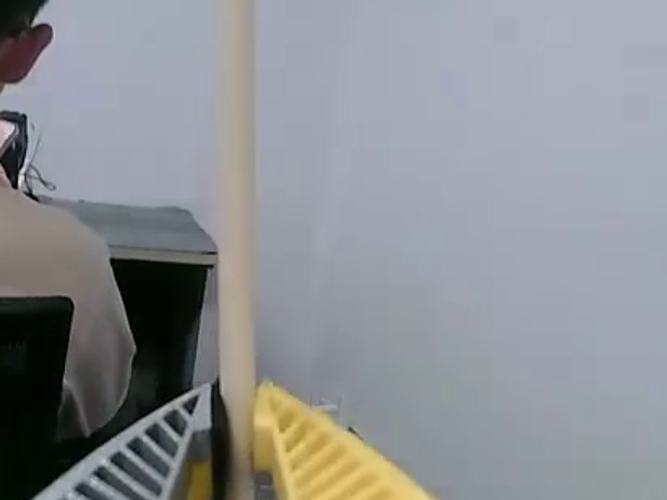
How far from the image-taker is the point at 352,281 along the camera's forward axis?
4.823 feet

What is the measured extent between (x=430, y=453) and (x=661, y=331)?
480 millimetres

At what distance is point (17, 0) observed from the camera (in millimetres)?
512

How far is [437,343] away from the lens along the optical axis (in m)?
1.232

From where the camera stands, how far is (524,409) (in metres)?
1.054

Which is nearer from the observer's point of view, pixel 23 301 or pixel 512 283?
pixel 23 301

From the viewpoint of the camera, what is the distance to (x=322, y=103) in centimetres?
159.2

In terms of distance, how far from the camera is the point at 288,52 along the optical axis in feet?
5.602

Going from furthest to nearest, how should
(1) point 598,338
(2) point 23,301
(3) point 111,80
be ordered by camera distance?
(3) point 111,80 → (1) point 598,338 → (2) point 23,301

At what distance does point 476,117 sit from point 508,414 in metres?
0.453

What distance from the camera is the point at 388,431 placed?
4.411 ft

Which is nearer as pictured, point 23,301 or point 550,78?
point 23,301

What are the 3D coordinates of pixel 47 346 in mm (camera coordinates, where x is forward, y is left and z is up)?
(509, 203, -69)

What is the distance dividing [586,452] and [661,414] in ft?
0.395

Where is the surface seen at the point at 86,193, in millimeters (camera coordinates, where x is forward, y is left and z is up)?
(1710, 584, 133)

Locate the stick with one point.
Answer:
(239, 133)

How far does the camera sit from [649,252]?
2.967 feet

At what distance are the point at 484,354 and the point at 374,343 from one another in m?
0.306
